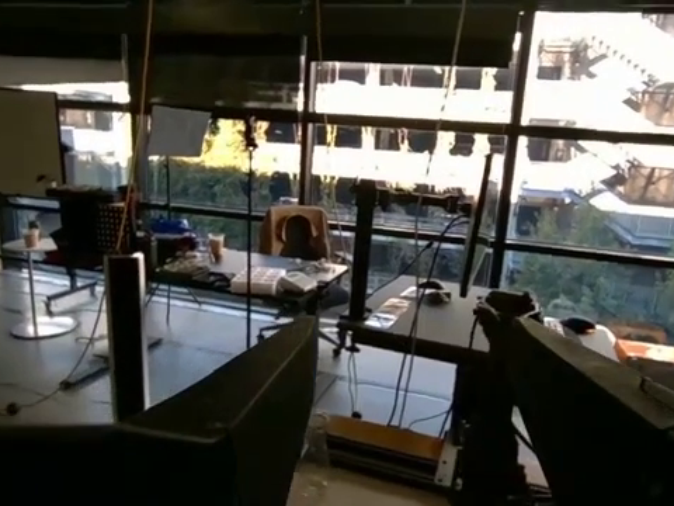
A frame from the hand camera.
The point at (202, 249) and the point at (326, 287): distance? Use centimetres.
Answer: 96 cm.
Find the depth of the point at (289, 243). Use centimetres.
Answer: 348 cm.
is the point at (465, 267) behind the point at (121, 131) depth-wise
Answer: Nope.
When you look at this picture and think about how far things are from the camera, which would you say is nearer, the point at (326, 287) or the point at (202, 249)?
Answer: The point at (326, 287).
